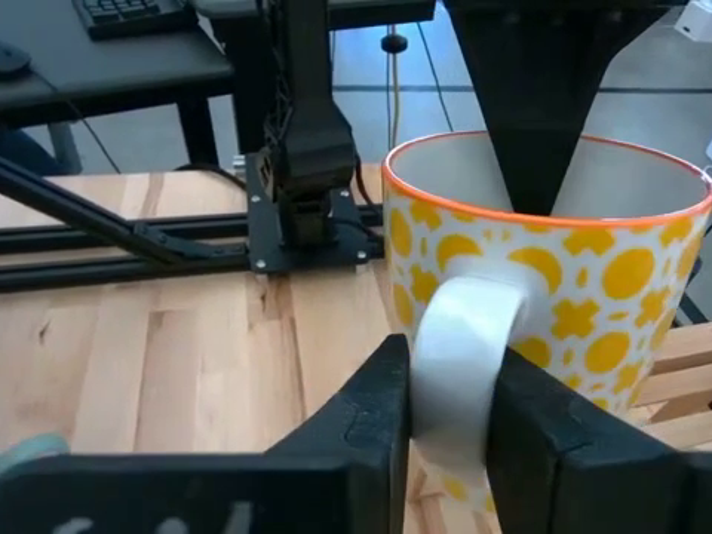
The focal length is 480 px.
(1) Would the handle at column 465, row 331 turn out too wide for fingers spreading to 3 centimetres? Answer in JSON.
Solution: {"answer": false}
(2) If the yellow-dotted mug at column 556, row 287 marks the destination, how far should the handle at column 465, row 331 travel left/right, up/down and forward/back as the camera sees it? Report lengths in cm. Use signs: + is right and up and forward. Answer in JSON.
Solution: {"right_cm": 2.2, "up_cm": 0.8, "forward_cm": 1.4}
